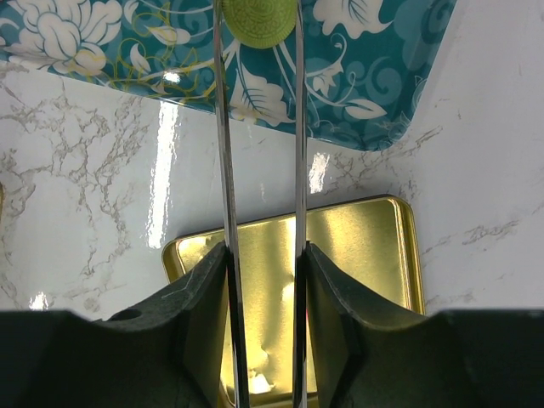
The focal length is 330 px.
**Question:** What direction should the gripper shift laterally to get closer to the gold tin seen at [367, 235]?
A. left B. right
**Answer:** B. right

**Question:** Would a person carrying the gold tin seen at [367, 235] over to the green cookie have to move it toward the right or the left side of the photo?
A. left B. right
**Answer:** A. left

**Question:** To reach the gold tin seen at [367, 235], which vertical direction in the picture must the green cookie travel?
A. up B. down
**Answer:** B. down

